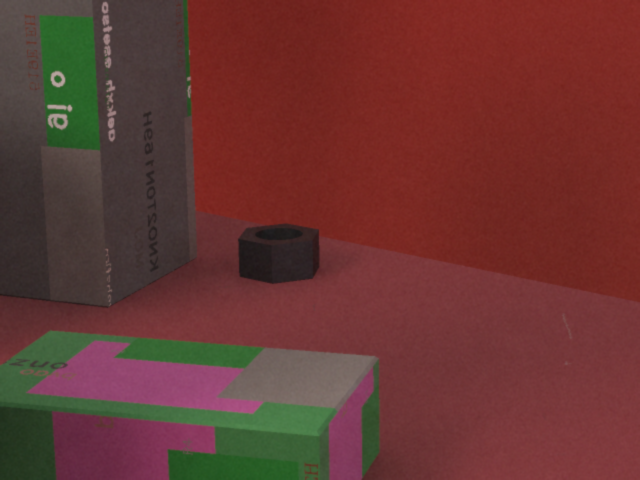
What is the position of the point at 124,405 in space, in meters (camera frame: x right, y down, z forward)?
(-0.044, 0.037, 0.359)

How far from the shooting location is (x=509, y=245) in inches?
33.71

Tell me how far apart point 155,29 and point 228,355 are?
17.3 centimetres

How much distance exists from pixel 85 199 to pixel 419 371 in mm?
127

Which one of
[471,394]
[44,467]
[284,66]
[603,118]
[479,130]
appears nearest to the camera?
[44,467]

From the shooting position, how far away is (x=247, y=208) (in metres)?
0.98

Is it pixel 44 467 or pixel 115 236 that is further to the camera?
pixel 115 236

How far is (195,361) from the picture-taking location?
387mm

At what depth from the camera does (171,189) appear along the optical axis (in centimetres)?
54.9

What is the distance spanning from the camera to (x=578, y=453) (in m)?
0.39

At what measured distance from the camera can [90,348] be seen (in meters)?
0.40

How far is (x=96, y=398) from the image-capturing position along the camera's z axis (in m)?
0.36

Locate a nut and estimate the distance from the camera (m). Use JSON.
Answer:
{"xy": [279, 253], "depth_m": 0.538}

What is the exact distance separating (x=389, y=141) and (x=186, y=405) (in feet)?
1.80

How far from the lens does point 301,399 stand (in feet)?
1.18

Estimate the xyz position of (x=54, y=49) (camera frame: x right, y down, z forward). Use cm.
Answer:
(-8.3, -6.0, 50.0)

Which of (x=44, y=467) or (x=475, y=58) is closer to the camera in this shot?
(x=44, y=467)

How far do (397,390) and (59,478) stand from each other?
0.11 metres
